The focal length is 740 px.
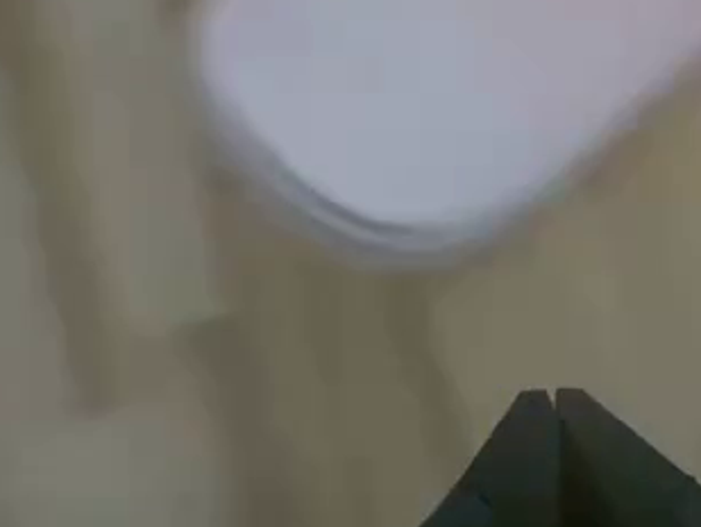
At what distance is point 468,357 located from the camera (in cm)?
30.1

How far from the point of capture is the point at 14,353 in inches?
11.89

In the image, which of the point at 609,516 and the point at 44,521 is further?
the point at 44,521

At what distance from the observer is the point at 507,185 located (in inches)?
6.86

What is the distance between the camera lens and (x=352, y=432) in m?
0.29

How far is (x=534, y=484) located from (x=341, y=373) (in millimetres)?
231

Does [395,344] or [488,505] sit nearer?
[488,505]

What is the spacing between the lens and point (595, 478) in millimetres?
72

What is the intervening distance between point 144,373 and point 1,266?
0.07 metres

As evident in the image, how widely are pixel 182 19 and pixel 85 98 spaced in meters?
0.05

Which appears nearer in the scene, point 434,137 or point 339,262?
point 434,137

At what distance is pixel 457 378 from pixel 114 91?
18.6cm

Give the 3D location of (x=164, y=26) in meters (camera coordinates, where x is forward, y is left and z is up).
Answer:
(0.338, 0.077, 0.102)

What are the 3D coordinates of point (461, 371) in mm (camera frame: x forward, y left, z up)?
(300, -47, -45)

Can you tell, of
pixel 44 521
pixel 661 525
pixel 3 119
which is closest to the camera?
pixel 661 525

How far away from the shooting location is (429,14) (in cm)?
18.4

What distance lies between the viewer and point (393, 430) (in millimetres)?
294

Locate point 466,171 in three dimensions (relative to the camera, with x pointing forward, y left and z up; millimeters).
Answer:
(175, -28, 22)

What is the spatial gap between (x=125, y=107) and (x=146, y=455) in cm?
14.2

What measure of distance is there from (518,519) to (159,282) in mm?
261

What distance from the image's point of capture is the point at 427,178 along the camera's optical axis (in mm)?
175

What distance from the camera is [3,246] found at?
0.31 m

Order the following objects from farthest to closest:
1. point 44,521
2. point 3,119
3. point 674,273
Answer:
point 3,119
point 44,521
point 674,273
